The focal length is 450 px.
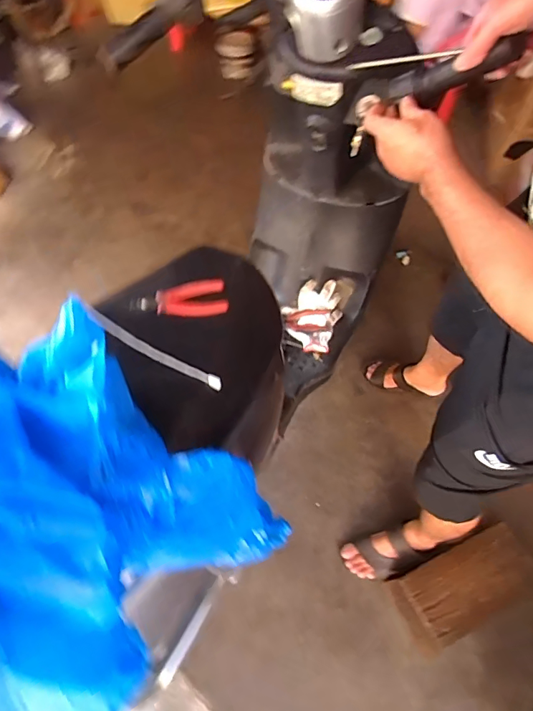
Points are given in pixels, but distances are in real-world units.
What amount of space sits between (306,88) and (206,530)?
76.0cm

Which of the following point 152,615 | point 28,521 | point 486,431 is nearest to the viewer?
point 28,521

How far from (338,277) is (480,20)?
727 millimetres

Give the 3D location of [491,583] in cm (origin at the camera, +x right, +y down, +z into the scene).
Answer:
(50.9, 51.4, 102.0)

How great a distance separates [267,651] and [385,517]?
1.433 ft

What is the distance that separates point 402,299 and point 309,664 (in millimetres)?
1224

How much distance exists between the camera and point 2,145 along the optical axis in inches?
91.39

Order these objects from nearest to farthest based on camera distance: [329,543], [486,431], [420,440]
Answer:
[486,431]
[329,543]
[420,440]

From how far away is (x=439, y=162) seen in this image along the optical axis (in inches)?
20.91

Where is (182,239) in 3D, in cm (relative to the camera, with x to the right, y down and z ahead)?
(-35.2, -48.7, 188.9)

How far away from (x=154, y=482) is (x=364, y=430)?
105.5 centimetres

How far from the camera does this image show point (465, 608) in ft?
3.244

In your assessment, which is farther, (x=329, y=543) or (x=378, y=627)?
(x=329, y=543)

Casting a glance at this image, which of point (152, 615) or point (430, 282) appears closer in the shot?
point (152, 615)

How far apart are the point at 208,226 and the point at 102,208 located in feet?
1.622

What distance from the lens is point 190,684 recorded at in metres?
0.996

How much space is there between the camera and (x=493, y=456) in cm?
60.6

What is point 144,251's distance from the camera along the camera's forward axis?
1.839 metres

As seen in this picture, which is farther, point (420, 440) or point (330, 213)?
point (420, 440)

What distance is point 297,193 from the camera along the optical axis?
109.7cm

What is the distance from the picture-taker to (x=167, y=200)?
200.2 centimetres

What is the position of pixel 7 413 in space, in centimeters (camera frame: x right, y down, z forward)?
(-22.1, 4.9, 38.6)

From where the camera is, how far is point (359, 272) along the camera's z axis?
1.173 meters
